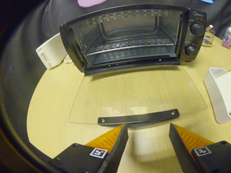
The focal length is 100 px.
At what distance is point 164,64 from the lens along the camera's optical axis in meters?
0.235

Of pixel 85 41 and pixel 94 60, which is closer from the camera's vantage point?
pixel 85 41

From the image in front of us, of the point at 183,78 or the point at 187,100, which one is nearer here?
the point at 187,100

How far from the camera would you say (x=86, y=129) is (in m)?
0.185

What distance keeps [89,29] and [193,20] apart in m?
0.278

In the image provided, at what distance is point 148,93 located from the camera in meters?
0.207

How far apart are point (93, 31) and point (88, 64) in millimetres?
137

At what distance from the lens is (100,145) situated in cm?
9.2

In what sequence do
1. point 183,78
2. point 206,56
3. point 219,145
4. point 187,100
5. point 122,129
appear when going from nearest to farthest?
point 219,145 < point 122,129 < point 187,100 < point 183,78 < point 206,56

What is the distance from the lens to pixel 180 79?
0.209 meters

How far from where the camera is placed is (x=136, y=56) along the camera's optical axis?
0.260 m

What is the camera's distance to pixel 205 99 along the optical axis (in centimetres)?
14.6

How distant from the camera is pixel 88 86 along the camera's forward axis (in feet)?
0.902

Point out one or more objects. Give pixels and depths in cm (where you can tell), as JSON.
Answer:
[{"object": "small glass holder", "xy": [209, 36]}, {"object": "pink-and-white bottle", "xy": [229, 36]}, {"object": "round wooden table", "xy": [52, 96]}, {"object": "white dish", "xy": [216, 96], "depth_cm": 12.1}, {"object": "black toaster oven", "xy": [135, 35], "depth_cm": 35.0}, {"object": "white box-shaped appliance", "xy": [51, 52]}]

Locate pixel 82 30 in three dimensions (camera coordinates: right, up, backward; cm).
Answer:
(-10.4, 16.5, -21.7)

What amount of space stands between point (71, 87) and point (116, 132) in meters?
0.231

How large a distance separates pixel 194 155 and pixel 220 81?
20.5 cm

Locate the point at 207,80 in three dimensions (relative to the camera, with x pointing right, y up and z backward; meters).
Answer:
(0.211, 0.019, -0.161)
